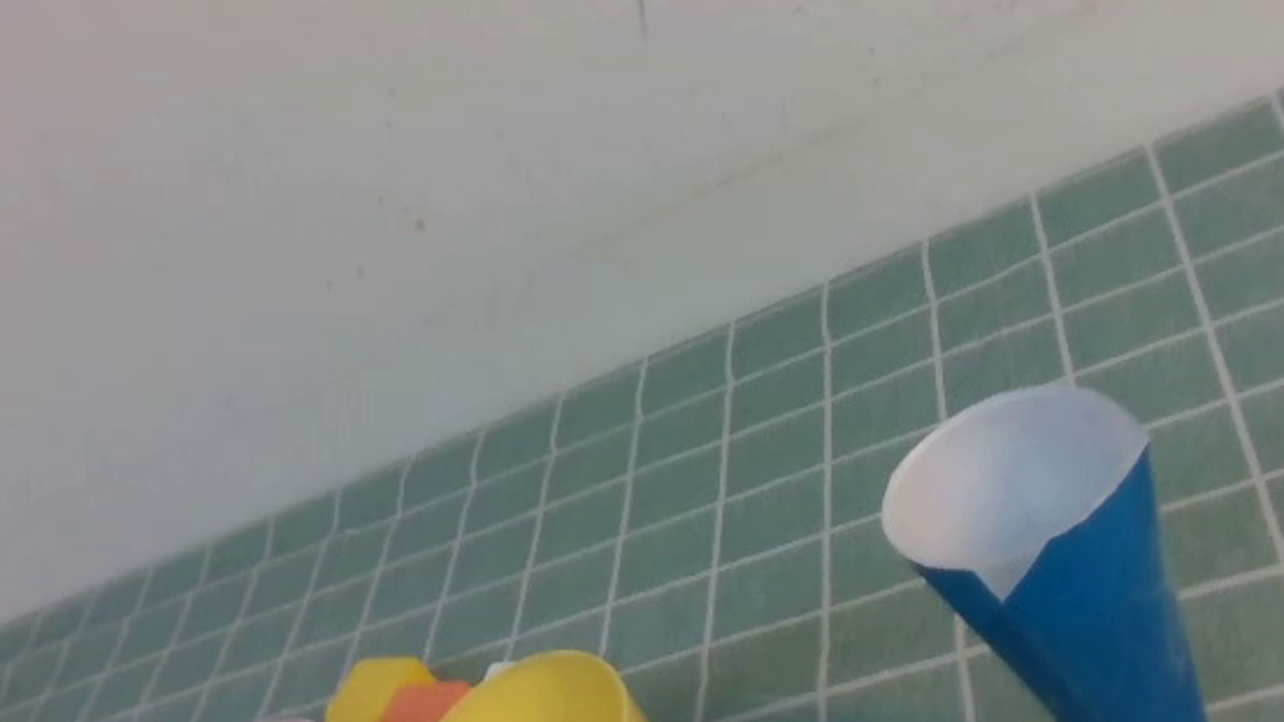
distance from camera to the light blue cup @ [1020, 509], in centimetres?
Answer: 31.5
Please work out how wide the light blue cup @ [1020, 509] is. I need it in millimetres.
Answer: 46
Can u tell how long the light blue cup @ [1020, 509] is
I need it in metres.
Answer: 0.085
